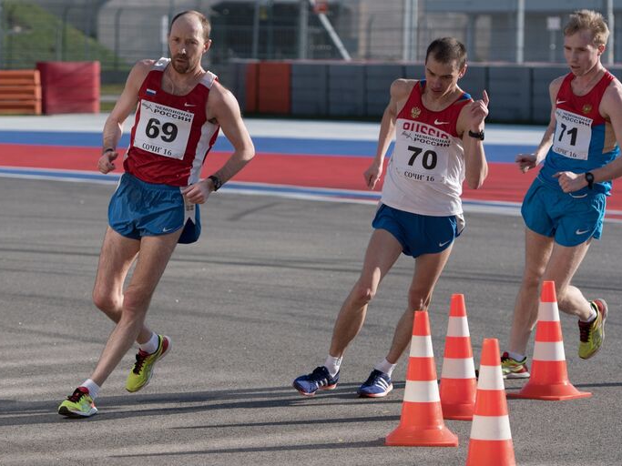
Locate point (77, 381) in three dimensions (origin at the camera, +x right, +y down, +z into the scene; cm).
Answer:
(-124, 79, 1372)

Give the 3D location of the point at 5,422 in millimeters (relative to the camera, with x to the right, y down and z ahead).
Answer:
(-1424, 886, 11999)

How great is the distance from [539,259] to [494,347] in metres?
3.94

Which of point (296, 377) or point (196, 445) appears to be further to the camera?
point (296, 377)

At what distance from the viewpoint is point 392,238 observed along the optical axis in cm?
1343

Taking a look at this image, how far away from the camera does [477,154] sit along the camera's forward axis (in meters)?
12.8

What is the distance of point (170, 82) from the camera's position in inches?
510

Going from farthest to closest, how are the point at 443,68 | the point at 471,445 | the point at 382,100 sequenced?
the point at 382,100, the point at 443,68, the point at 471,445

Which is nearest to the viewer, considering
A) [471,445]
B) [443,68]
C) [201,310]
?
[471,445]

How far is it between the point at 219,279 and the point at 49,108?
42.7 m

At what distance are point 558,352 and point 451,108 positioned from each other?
141cm

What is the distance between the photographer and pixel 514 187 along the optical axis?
34.3 metres

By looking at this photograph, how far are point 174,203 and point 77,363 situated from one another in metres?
2.11

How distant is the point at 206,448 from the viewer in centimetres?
1127

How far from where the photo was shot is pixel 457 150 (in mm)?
13461

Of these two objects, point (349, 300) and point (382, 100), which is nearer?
point (349, 300)

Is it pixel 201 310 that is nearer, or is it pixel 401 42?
pixel 201 310

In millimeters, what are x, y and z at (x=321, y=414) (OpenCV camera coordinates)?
(49, 893, 12641)

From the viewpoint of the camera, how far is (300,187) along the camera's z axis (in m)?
33.8

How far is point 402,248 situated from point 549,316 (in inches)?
35.1

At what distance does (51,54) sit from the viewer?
79060mm

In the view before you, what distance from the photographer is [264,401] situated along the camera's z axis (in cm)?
1307

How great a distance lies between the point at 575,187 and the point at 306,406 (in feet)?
5.88
